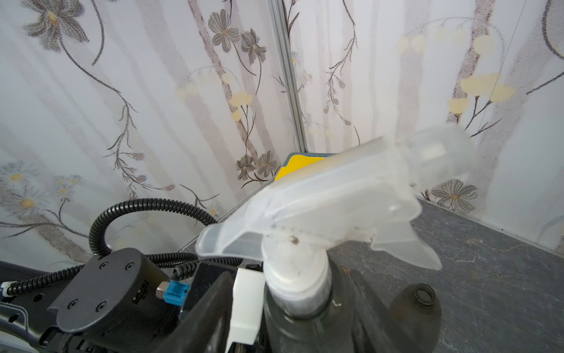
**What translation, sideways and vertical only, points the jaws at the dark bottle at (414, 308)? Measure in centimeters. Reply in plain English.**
19.8 cm to the right and 22.8 cm down to line up with the dark bottle at (414, 308).

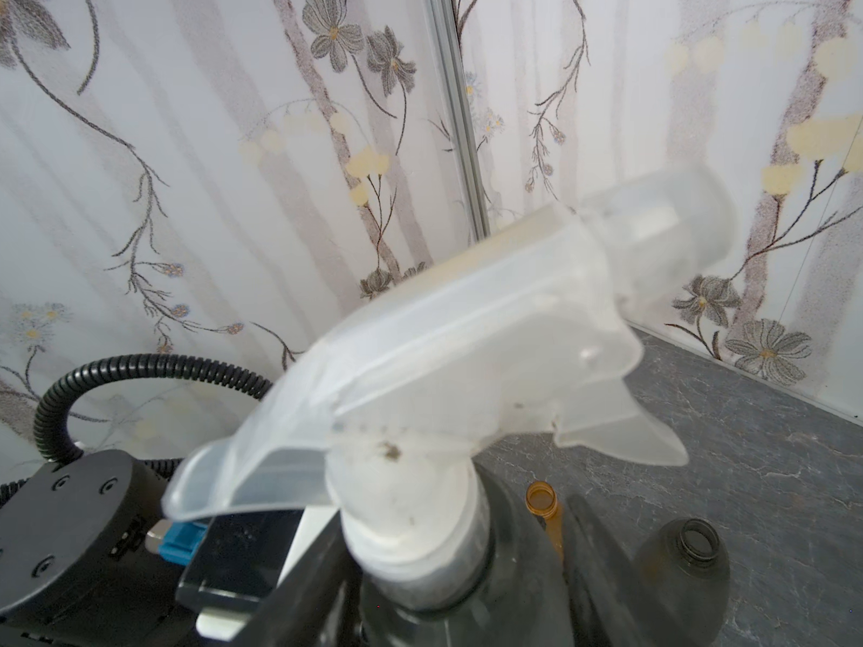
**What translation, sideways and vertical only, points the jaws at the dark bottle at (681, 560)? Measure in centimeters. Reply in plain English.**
18.3 cm to the right and 21.5 cm down to line up with the dark bottle at (681, 560).

